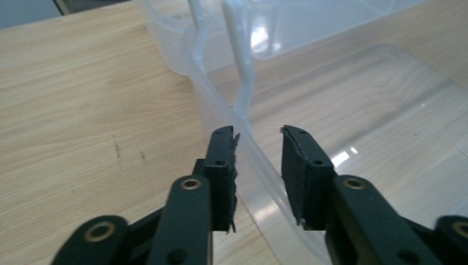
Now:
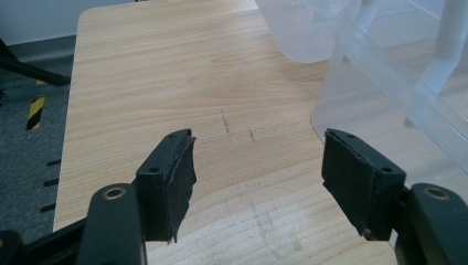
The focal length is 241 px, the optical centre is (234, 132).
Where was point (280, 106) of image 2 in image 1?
[174, 122]
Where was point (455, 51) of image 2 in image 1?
[248, 76]
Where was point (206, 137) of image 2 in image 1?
[96, 166]
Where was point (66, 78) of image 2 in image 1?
out of view
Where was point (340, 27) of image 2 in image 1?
[183, 50]
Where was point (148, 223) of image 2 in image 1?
on the gripper
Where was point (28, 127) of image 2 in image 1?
out of view
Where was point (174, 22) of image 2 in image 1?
[69, 44]
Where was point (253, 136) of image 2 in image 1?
[144, 158]
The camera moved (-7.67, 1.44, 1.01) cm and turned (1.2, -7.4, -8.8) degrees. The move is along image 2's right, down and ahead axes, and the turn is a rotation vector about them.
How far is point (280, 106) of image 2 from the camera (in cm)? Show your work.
In image 1: (174, 122)
Lens distortion: small
With the camera's turn undone = (174, 122) rotated by (-1.2, 7.4, 8.8) degrees = (208, 121)
Shift in x = 208 - 280 = -72 px
Pixels from centre = 208 - 234 = -26 px
Depth = (focal length * move right - pixels from centre * move ahead) / shift = (241 * (-7.67) - (-26) * 1.01) / (-72) = (-1848.47 - (-26.26)) / (-72) = -1822.21 / (-72) = 25.3 cm
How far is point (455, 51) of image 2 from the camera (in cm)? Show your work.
In image 1: (248, 76)
Lens distortion: small
With the camera's turn undone = (248, 76) rotated by (-1.2, 7.4, 8.8) degrees = (288, 86)
Shift in x = 288 - 455 = -167 px
Pixels from centre = 288 - 234 = 54 px
Depth = (focal length * move right - pixels from centre * move ahead) / shift = (241 * (-7.67) - 54 * 1.01) / (-167) = (-1848.47 - 54.54) / (-167) = -1903.01 / (-167) = 11.4 cm
